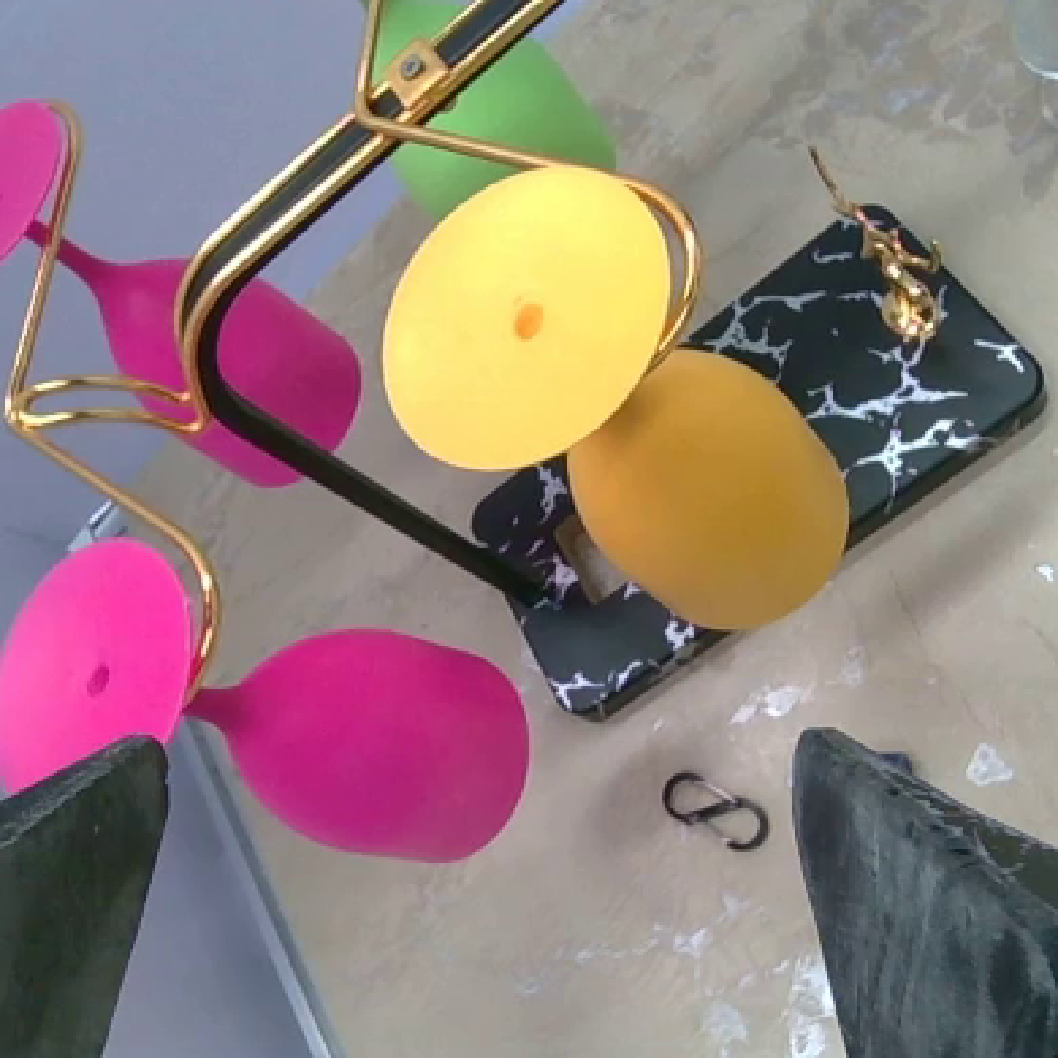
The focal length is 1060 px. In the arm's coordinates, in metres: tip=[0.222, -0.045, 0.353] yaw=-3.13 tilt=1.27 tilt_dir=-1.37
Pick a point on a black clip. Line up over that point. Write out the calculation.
Black clip: pixel (728, 801)
Spot straight below the gripper: (935, 918)
Error right in the picture ≈ -0.082 m
Error up in the picture ≈ 0.054 m
Picture right, in the arm's axes = (cos(yaw), sin(yaw)) = (cos(-3.13), sin(-3.13)) = (-1.000, -0.012)
Picture up, in the arm's axes = (-sin(yaw), cos(yaw)) = (0.012, -1.000)
Move = error right * picture right + error up * picture up = -0.082 * (-1.000, -0.012) + 0.054 * (0.012, -1.000) = (0.083, -0.053) m
Target = tip + move = (0.222, -0.045) + (0.083, -0.053) = (0.305, -0.098) m
Distance to move = sqrt(0.083^2 + (-0.053)^2) = 0.098 m
Lined up before moving (within 0.02 m)? 0.098 >= 0.02, so no
